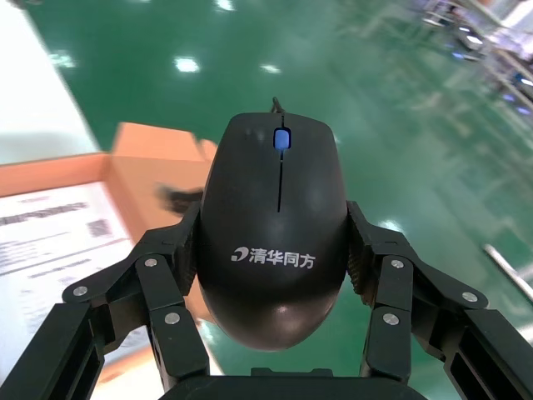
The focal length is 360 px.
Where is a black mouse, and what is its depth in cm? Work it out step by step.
Position in the image: (272, 225)
Edges: (200, 220), (348, 228)
Apparent size = √((348 − 200)² + (228 − 220)²) = 148 px
Physical size ≈ 5.6 cm
Distance = focal length × physical size / apparent size = 360 × 5.6 / 148 = 13.6 cm
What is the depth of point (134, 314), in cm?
11.0
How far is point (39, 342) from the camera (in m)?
0.08
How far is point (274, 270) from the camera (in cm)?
12.2
